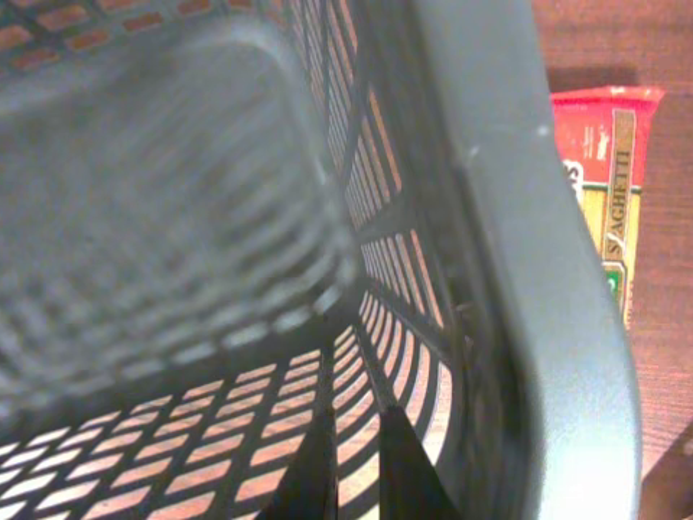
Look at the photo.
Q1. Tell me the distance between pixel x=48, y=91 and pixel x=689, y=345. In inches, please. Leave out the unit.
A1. 19.6

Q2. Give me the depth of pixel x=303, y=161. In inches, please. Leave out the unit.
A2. 12.7

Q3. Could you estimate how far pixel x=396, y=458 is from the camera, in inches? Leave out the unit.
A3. 2.8

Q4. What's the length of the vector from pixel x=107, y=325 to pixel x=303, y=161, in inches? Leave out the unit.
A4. 7.0

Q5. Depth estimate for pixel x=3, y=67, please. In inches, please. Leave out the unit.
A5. 12.0

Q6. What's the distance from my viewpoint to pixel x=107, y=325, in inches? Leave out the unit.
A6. 13.1

